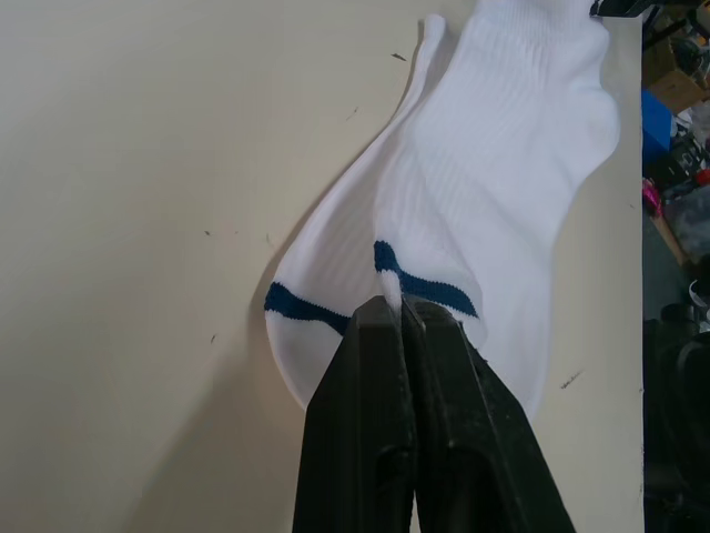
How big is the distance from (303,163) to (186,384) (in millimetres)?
82

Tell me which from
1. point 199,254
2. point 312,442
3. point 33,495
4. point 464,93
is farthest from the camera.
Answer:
point 464,93

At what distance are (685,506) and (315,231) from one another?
0.26 metres

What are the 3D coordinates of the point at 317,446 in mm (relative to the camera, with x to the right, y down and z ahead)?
(-5, 25, 61)

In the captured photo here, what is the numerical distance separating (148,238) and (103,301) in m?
0.02

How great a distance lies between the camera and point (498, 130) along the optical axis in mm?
188

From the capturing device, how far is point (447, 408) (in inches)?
2.39

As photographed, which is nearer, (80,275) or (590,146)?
(80,275)

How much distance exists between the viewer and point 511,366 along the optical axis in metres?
0.14

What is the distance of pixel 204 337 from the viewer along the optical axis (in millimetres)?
112

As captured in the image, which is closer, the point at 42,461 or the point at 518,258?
the point at 42,461

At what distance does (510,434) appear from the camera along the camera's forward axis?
6.0 centimetres

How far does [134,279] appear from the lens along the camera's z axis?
112 mm

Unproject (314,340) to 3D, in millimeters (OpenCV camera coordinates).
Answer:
(-11, 20, 114)

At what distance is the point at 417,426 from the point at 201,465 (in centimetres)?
6.1

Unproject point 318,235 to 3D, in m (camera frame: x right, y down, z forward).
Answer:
(-0.011, -0.008, 0.127)

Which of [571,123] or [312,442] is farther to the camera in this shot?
[571,123]

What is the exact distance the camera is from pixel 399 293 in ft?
0.34

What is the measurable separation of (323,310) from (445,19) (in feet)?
0.61

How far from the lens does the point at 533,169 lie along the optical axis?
189 millimetres

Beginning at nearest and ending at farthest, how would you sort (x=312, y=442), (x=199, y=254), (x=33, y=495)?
(x=312, y=442) < (x=33, y=495) < (x=199, y=254)

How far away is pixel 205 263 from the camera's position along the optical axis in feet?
0.40

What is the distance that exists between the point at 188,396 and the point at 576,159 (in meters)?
0.20
